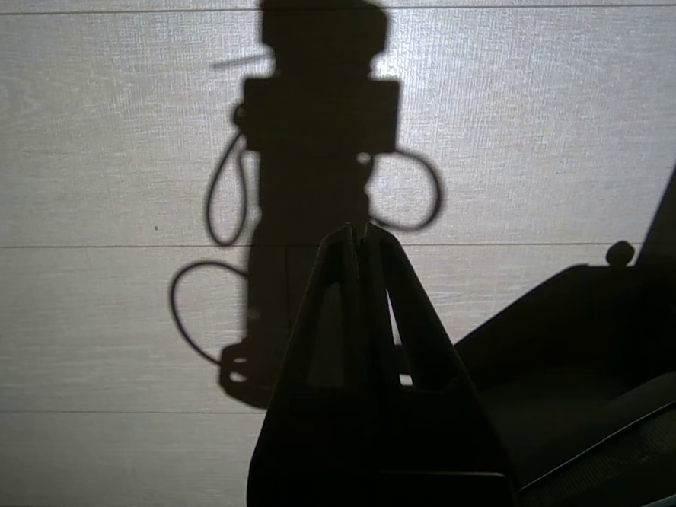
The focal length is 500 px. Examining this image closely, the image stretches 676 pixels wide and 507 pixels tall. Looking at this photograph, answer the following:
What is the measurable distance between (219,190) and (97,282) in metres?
0.155

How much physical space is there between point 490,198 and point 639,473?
0.794 feet

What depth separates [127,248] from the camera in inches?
17.88

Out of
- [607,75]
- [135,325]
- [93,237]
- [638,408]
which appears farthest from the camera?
[135,325]

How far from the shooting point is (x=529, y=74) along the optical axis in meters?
0.409

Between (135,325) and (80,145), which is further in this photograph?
(135,325)

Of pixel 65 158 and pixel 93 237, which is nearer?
pixel 65 158

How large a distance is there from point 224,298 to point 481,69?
0.305 metres

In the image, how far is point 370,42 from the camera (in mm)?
396

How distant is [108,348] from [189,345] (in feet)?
0.281

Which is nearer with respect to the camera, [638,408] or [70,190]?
[638,408]

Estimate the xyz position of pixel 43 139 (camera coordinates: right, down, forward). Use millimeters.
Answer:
(-255, -98, 414)

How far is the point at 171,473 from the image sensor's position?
1.867 ft

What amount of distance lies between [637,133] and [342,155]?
25.0 cm

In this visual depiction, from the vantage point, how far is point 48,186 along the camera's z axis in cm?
42.9

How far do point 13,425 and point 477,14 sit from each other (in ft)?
2.057

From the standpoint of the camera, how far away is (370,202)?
0.446m

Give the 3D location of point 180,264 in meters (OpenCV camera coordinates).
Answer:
(-0.150, 0.010, 0.462)

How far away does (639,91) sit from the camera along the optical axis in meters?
0.417

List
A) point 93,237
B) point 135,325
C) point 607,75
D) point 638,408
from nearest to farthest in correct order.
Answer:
point 638,408
point 607,75
point 93,237
point 135,325

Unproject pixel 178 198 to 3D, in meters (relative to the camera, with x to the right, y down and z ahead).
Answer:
(-0.143, -0.049, 0.438)

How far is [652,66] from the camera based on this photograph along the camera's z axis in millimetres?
410

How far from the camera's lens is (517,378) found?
0.516 metres
